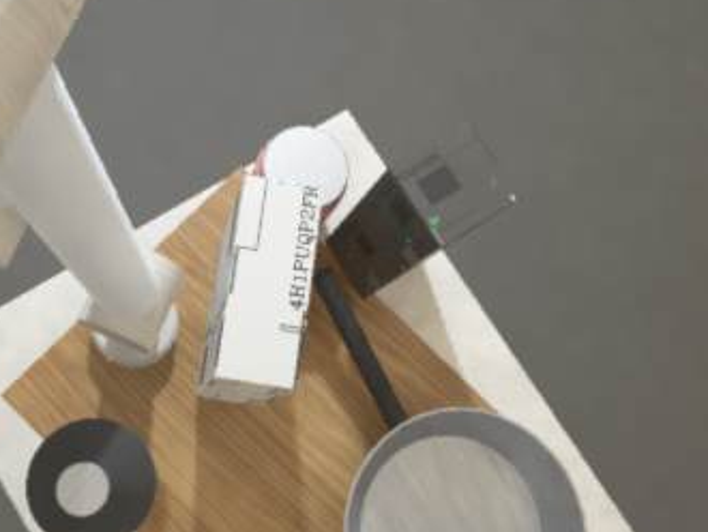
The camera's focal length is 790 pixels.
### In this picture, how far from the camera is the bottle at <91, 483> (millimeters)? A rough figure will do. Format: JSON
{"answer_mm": 445}

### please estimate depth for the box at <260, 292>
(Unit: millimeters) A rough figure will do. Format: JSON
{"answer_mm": 584}

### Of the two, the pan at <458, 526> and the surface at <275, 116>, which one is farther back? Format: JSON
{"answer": "surface at <275, 116>"}

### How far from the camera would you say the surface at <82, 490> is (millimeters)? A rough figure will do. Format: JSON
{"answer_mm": 443}

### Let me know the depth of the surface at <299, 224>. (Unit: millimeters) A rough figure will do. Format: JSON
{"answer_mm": 604}

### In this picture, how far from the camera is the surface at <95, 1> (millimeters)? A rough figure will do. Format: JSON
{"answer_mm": 1624}

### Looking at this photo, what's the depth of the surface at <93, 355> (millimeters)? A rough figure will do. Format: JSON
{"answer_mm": 756}

